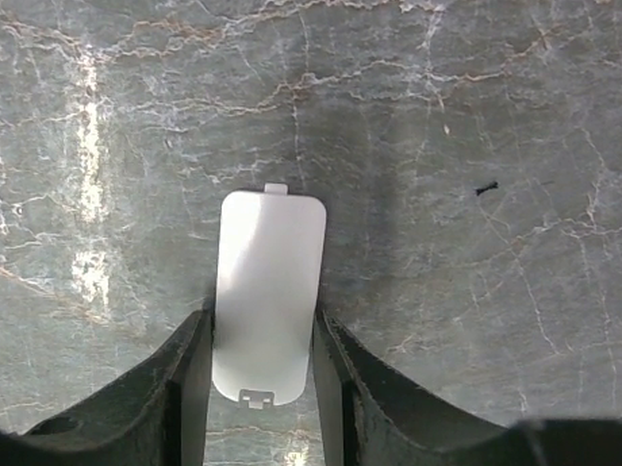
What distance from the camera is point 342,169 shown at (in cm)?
13.8

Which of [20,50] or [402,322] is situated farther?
[402,322]

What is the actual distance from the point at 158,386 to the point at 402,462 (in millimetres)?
47

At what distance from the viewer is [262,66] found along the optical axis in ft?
0.424

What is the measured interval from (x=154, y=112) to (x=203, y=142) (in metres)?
0.014

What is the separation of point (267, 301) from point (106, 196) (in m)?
0.052

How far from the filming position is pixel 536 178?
14.1 cm

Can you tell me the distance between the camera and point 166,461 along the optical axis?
0.080 metres

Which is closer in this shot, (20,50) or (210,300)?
(20,50)

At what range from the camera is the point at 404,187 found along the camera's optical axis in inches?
5.53

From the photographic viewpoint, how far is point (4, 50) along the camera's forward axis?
12.5cm

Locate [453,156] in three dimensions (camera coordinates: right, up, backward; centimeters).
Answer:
(3.6, 1.9, -13.8)

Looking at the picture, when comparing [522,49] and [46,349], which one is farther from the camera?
[46,349]

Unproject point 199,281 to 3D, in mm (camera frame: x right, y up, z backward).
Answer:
(-31, -14, -147)

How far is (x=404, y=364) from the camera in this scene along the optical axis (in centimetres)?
15.8

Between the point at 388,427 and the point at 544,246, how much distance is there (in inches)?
3.76

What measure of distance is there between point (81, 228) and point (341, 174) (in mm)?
72

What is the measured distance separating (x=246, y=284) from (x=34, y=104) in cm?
7.1

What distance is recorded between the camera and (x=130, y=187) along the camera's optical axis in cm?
13.7

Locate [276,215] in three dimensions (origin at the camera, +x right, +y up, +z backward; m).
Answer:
(-0.009, 0.005, -0.139)

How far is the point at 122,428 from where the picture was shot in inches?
2.69
